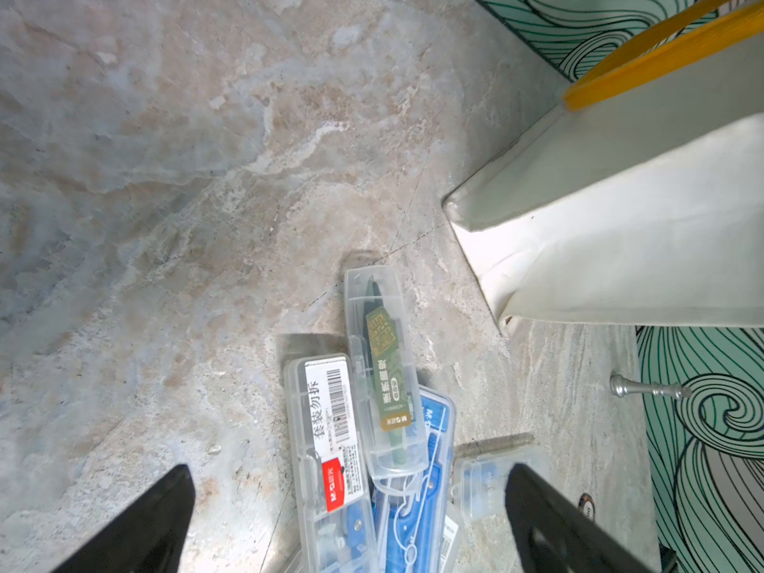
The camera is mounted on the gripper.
The side of the image the off-white canvas bag at pixel <642, 223> must move toward to reach the cases at pixel <333, 436> is the left.
Looking at the image, the off-white canvas bag at pixel <642, 223> is positioned relative to the cases at pixel <333, 436> in this vertical direction: up.
